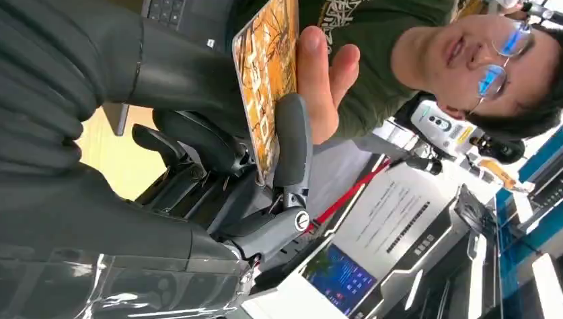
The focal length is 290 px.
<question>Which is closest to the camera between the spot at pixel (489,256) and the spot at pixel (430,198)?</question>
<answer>the spot at pixel (489,256)</answer>
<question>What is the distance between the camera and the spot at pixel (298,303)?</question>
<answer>3.60 m</answer>
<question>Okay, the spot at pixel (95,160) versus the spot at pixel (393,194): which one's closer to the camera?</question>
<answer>the spot at pixel (95,160)</answer>
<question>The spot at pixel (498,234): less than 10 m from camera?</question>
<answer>yep</answer>
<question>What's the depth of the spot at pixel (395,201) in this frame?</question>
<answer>6.80 m</answer>
